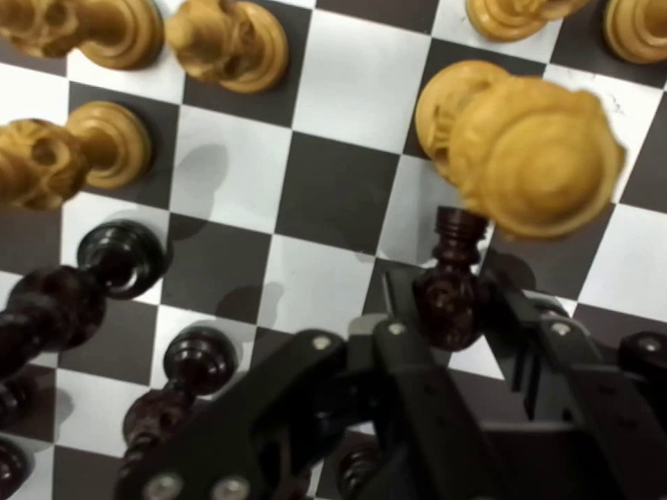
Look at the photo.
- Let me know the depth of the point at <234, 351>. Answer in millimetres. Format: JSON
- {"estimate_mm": 212}
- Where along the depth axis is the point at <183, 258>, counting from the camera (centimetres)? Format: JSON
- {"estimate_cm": 20.1}
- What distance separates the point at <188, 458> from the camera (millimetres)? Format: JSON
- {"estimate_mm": 85}
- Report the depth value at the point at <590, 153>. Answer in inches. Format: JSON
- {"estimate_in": 2.9}
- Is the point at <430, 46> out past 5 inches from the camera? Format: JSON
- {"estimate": true}
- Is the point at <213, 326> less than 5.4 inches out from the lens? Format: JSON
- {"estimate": false}
